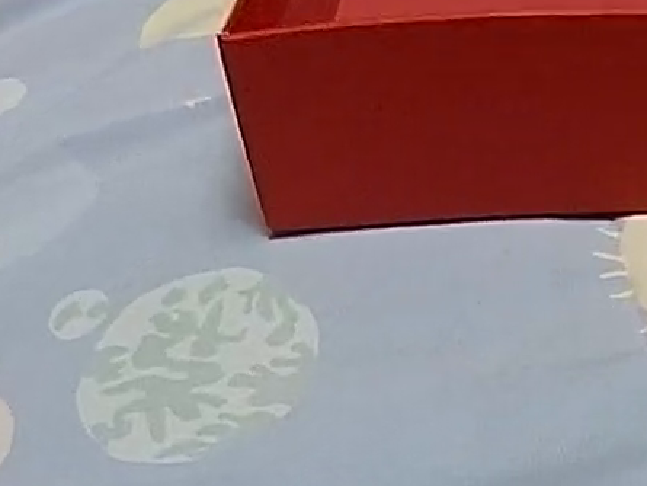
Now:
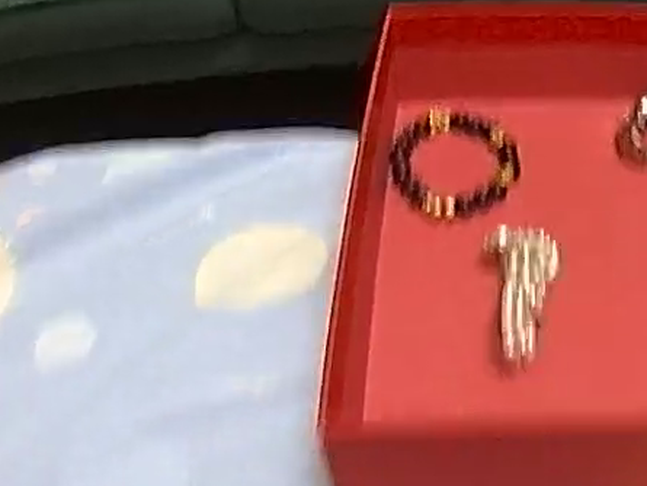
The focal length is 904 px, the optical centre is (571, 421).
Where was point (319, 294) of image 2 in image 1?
hidden
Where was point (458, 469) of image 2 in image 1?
[401, 98]
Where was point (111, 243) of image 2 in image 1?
[58, 14]
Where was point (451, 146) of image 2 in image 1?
out of view
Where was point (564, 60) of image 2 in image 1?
out of view
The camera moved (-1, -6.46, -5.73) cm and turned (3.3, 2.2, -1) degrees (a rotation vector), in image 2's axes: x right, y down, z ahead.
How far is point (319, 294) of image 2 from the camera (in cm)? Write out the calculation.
Match in image 1: hidden, so can't triangulate
Depth ~ 31.0 cm
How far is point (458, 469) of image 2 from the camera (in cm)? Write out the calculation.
Match in image 1: (401, 98)
Lens distortion: too large to triangulate
Depth ~ 22.2 cm
